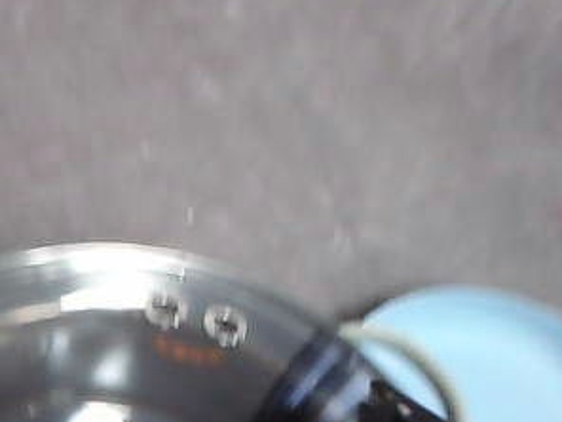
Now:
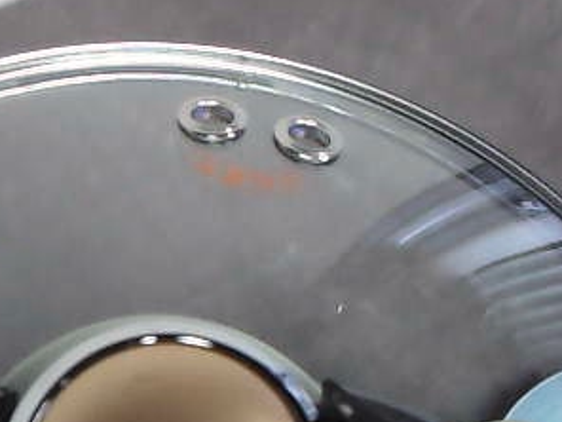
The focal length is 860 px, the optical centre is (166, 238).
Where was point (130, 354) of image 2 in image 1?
moved
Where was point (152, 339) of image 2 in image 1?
moved
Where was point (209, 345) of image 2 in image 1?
moved
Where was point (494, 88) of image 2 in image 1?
[362, 25]
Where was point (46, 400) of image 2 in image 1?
moved
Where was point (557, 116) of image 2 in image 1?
[417, 61]
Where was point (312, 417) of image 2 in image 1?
on the gripper
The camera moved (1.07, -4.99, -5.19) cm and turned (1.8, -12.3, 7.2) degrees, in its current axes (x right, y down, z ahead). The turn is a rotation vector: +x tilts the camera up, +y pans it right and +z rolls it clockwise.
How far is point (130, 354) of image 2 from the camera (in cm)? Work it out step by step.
In image 1: it moved, so can't triangulate
Depth ≈ 11.0 cm
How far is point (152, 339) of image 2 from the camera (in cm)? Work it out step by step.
In image 1: it moved, so can't triangulate
Depth ≈ 11.2 cm
